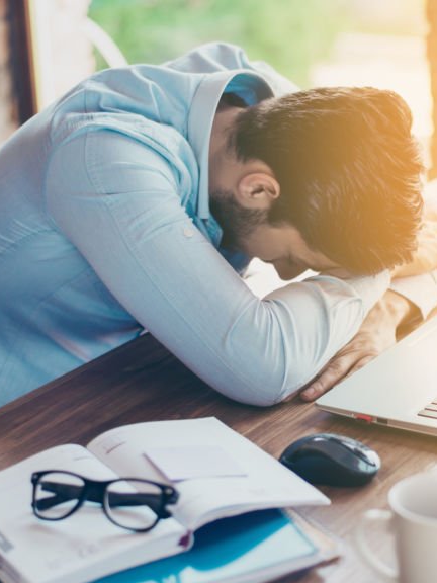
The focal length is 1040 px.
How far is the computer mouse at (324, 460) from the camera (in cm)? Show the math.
Opposite edges: (280, 456), (381, 466)
Physical size ≈ 10.3 cm
Size in pixels = √((381 - 280)² + (466 - 456)²) = 101 px
Depth = focal length · physical size / size in pixels = 1040 · 10.3 / 101 = 106.1 cm
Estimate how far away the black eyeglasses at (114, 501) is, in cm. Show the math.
Opposite edges: (32, 487), (177, 503)
Physical size ≈ 13.1 cm
Size in pixels = √((177 - 32)² + (503 - 487)²) = 146 px
Depth = focal length · physical size / size in pixels = 1040 · 13.1 / 146 = 93.3 cm
